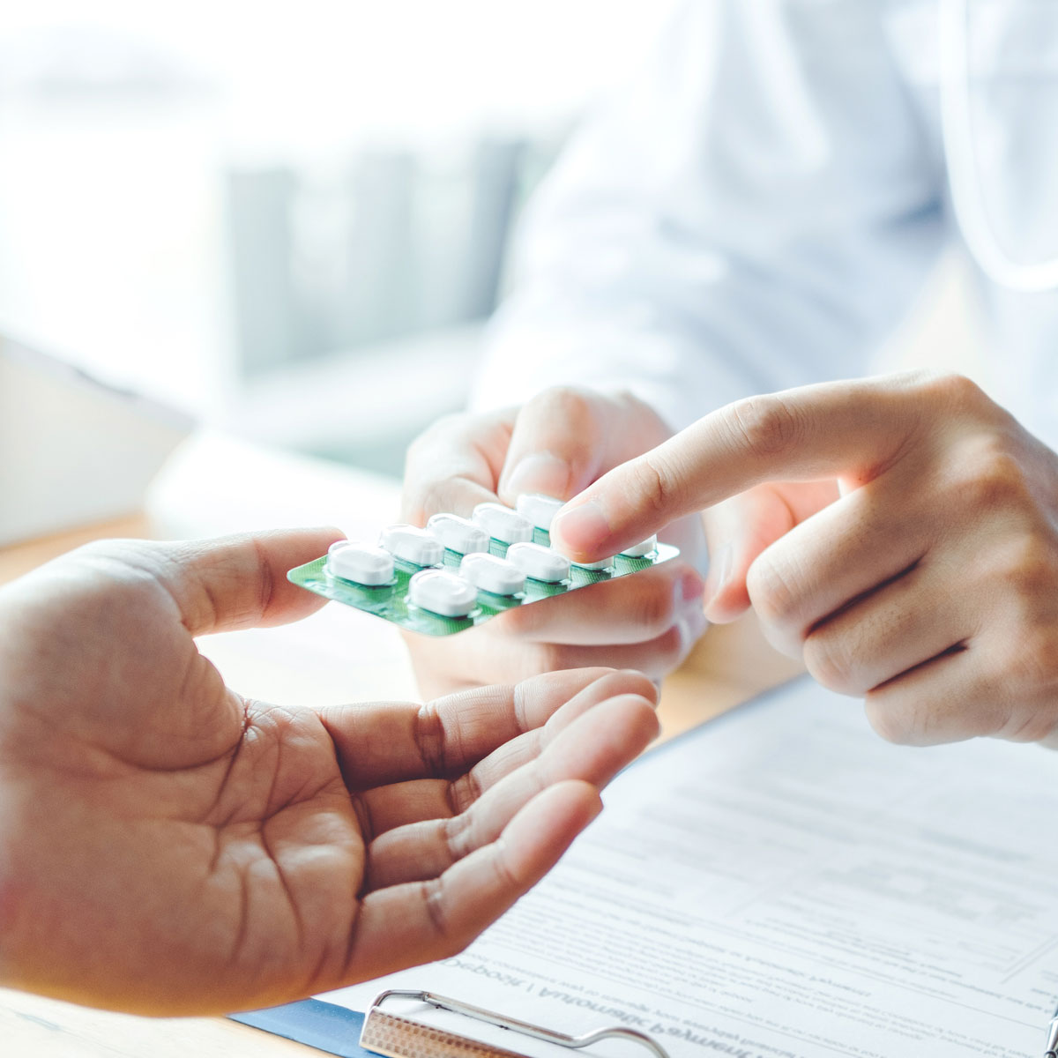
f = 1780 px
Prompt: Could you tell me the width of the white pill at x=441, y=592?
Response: 9 mm

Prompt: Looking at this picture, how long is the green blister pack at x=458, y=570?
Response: 92 mm

